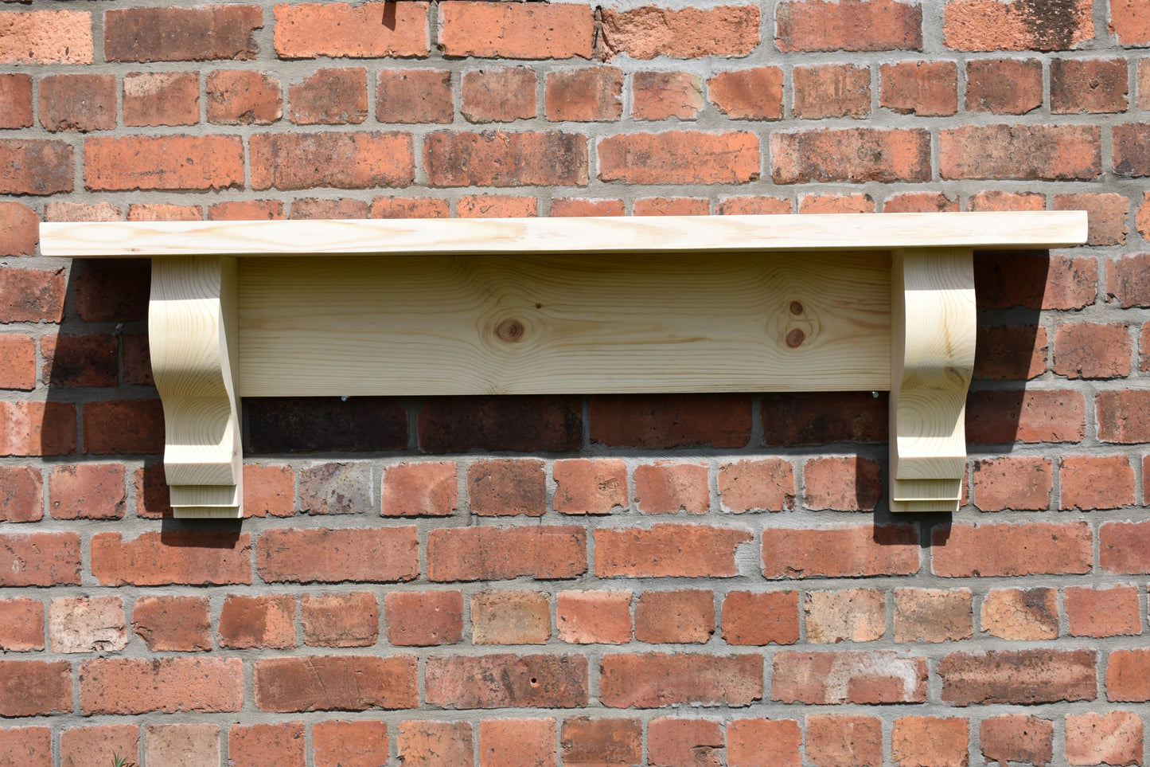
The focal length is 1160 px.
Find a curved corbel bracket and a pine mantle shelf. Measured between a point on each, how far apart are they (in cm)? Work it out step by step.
Curved corbel bracket: pixel (929, 374), depth ≈ 142.2 cm
Pine mantle shelf: pixel (563, 315), depth ≈ 146.6 cm
Difference in the image plane ≈ 45.4 cm
Depth difference = 146.6 - 142.2 = 4.4 cm
Total distance = √(difference in the image plane² + depth difference²) = √(45.4² + 4.4²) = 45.6 cm
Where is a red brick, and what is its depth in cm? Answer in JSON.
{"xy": [160, 686], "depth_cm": 149.7}
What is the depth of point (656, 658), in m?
1.504
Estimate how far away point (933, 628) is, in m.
1.503
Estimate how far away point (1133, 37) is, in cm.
148.4
